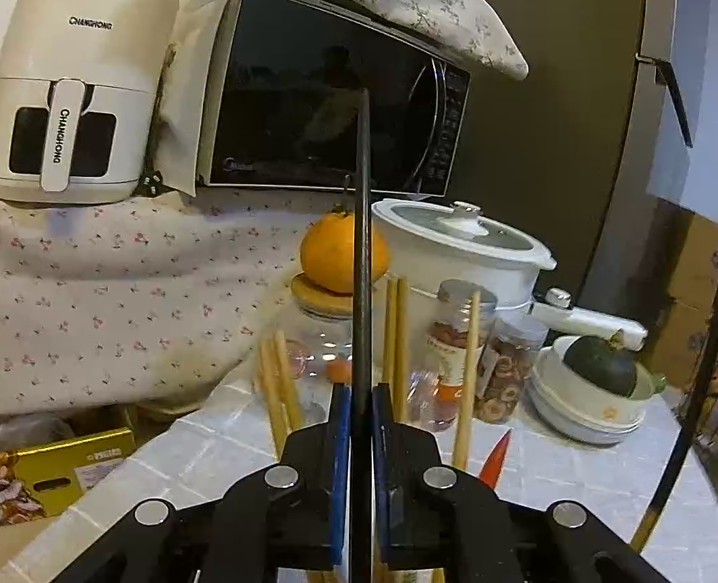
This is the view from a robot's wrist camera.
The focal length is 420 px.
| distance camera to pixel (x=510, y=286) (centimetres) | 43.2 |
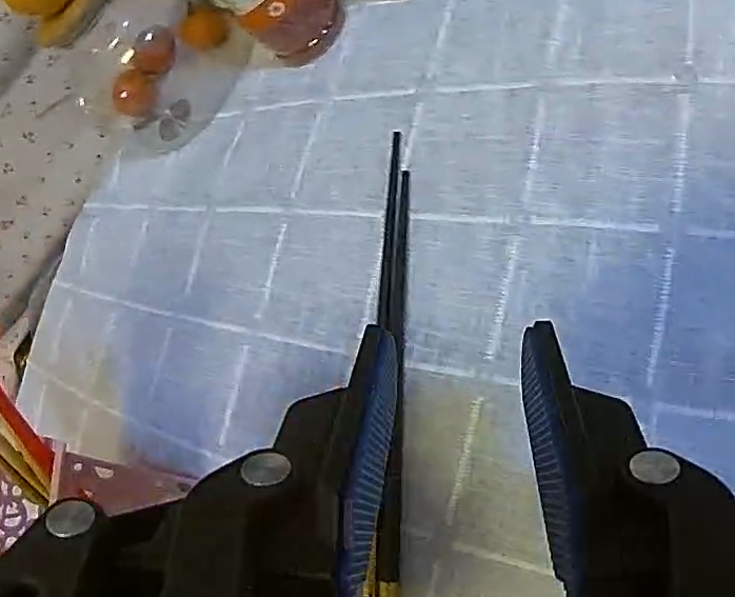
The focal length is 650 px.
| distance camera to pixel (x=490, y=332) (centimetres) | 27.4 |
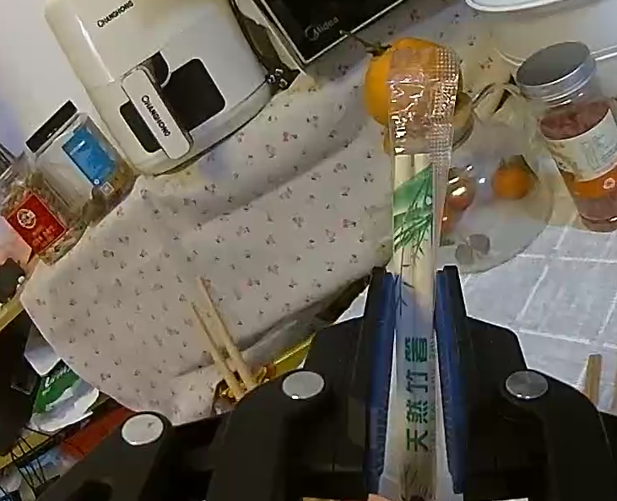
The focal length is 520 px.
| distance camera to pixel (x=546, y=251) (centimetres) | 39.6 |
